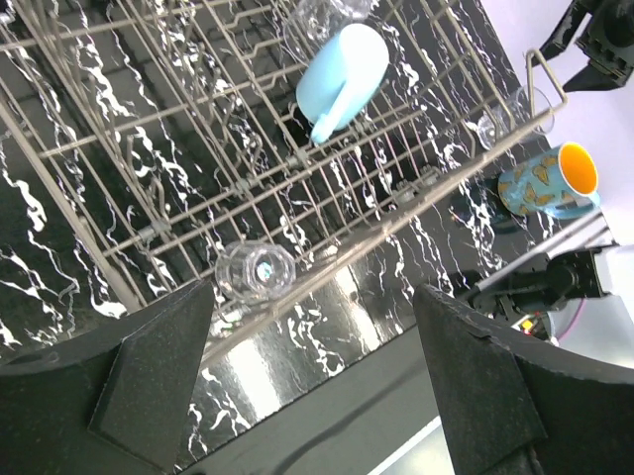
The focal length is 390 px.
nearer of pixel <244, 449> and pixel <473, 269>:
Pixel <244, 449>.
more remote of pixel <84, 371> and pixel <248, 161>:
Pixel <248, 161>.
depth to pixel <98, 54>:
0.435 metres.
